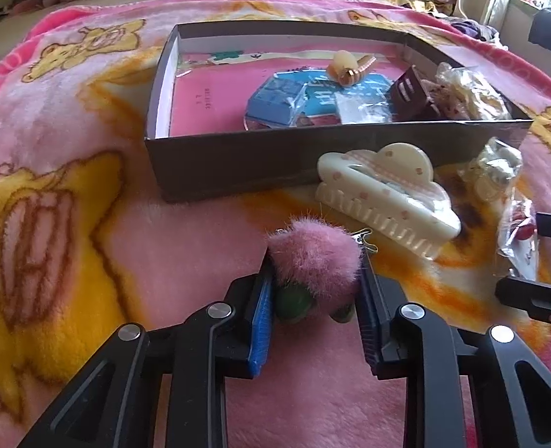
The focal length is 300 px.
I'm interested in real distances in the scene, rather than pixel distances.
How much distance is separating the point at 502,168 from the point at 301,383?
0.571 feet

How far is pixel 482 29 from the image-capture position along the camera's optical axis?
1.031 metres

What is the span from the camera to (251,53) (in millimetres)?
290

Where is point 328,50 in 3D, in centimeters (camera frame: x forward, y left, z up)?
(30.6, -5.8, 20.1)

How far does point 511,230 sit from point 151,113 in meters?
0.213

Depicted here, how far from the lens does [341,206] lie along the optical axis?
0.487 feet

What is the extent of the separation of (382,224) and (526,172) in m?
0.180

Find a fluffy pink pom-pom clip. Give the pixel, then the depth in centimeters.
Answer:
(314, 249), 9.9 centimeters

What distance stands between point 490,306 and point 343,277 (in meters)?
0.097

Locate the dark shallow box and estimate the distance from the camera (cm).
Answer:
[241,164], 14.4 cm

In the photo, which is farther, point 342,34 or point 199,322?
point 342,34

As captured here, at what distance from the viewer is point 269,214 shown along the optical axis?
0.506ft

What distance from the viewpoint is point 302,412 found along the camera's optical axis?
0.321 feet

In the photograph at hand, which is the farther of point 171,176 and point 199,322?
point 171,176

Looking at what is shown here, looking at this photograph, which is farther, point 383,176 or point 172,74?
point 172,74

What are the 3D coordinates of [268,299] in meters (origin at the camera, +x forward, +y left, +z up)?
(0.095, 0.003, -0.024)

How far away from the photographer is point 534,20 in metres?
0.904

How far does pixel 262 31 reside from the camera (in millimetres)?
286

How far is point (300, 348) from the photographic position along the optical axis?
114 mm
